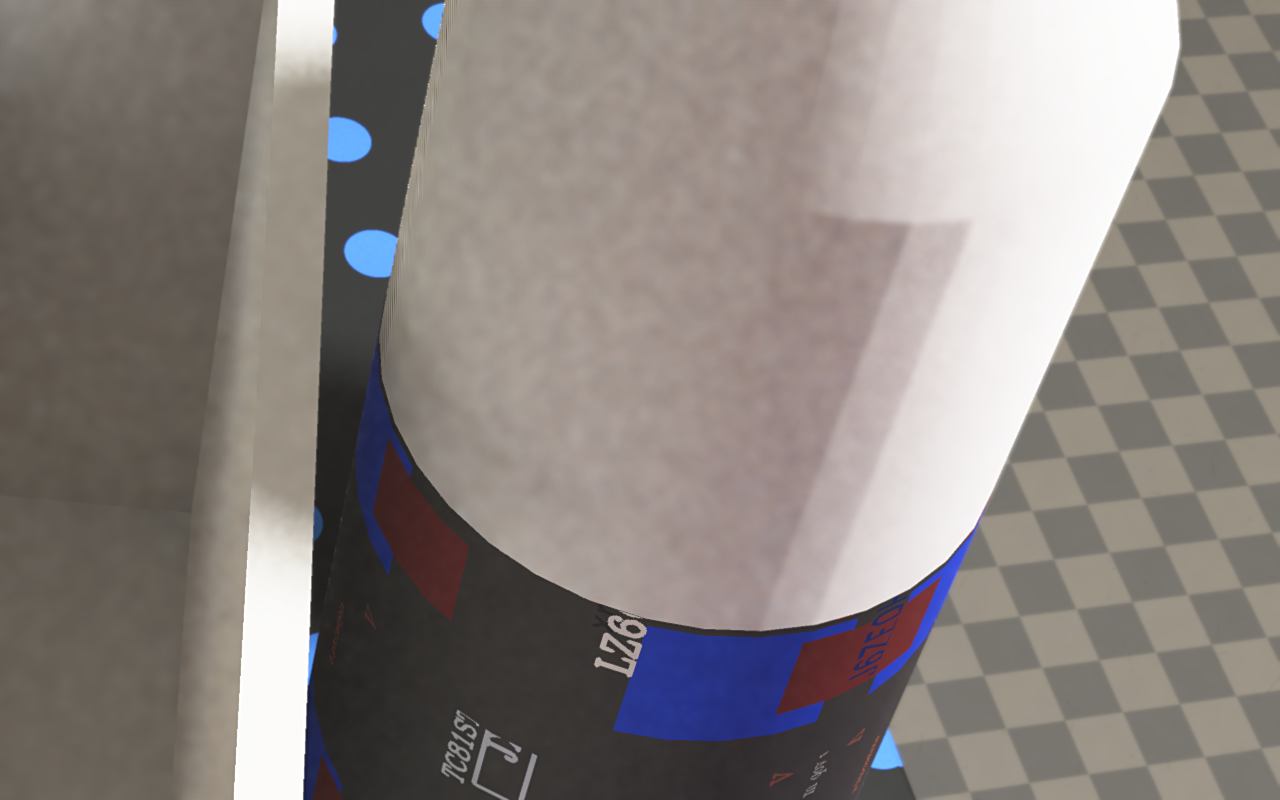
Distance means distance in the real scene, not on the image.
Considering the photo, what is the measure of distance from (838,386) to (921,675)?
1205 millimetres

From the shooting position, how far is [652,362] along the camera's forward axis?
0.375m

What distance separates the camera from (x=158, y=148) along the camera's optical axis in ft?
1.721

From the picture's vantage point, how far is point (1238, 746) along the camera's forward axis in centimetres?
157.6

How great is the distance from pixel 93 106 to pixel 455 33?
0.506 feet

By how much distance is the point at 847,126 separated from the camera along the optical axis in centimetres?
34.8

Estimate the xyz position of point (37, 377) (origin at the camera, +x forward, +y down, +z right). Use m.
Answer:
(0.567, -0.004, -0.108)

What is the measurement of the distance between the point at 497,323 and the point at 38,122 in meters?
0.159

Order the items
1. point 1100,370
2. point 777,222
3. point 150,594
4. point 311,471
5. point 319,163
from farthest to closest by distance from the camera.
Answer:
point 1100,370 → point 150,594 → point 319,163 → point 311,471 → point 777,222

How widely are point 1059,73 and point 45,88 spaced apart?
0.214m

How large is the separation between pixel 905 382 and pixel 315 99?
0.345 ft

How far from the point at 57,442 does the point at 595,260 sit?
237mm

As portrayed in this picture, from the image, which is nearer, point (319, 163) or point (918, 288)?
point (918, 288)

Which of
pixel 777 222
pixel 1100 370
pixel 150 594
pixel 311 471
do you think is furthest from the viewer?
pixel 1100 370

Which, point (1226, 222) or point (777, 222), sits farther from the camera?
point (1226, 222)

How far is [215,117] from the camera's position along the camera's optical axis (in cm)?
52.0

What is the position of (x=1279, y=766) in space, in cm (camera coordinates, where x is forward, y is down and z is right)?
(157.3, 18.2, 31.8)

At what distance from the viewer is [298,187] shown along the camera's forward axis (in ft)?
1.397

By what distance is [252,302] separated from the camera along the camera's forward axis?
0.436 m

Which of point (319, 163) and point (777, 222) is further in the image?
point (319, 163)

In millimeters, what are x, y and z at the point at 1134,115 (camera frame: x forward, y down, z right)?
(368, -33, 58)

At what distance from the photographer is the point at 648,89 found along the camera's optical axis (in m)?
0.351

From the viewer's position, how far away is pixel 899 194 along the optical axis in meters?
0.352
